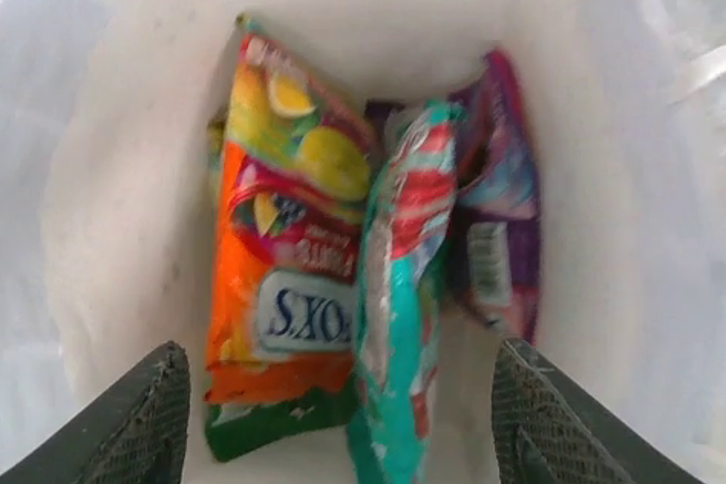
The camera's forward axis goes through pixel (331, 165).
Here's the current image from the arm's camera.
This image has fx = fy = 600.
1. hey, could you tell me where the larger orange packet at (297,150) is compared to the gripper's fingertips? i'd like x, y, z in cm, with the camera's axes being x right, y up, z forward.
[-1.7, 3.9, 17.8]
